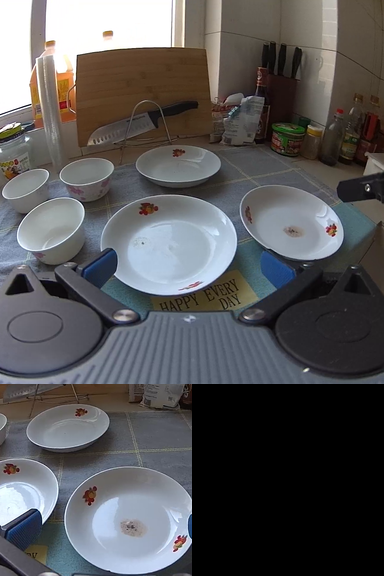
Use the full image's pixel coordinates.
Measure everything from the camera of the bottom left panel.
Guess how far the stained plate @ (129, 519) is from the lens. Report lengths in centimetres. It's 32.7 centimetres away.
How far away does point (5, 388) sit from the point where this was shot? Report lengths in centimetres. The depth is 54.0 centimetres.
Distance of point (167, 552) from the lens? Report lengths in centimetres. Close to 27.6 centimetres.
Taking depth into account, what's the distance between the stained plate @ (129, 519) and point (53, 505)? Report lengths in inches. The distance is about 4.4 inches.
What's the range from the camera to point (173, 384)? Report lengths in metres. About 0.507 metres.
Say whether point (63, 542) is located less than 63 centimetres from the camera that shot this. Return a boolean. true
